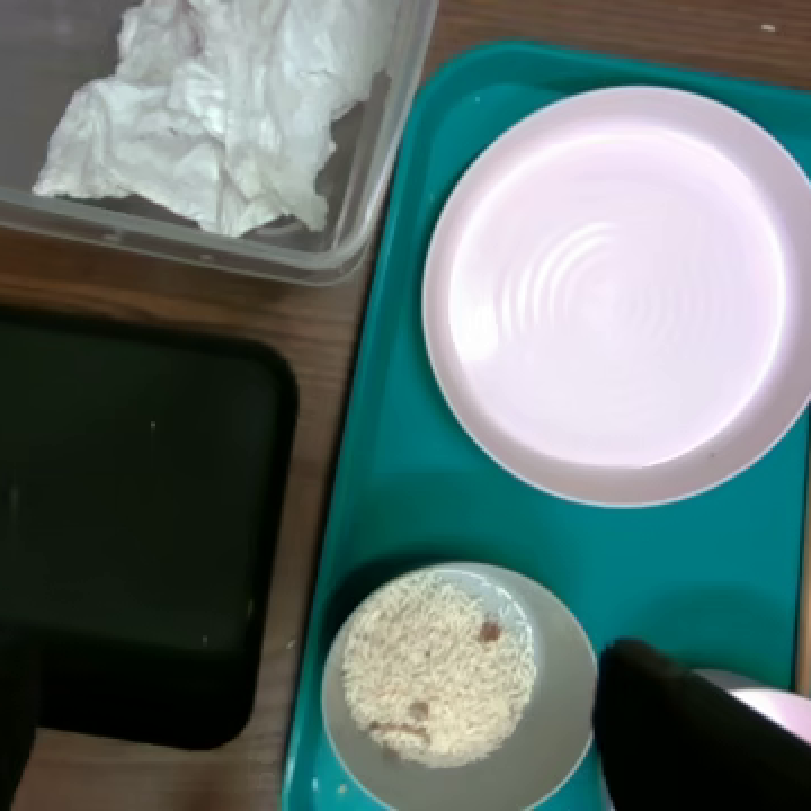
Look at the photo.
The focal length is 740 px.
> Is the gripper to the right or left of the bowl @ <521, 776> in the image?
left
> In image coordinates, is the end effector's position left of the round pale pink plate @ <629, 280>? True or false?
true
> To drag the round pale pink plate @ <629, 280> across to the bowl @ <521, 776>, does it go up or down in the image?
down
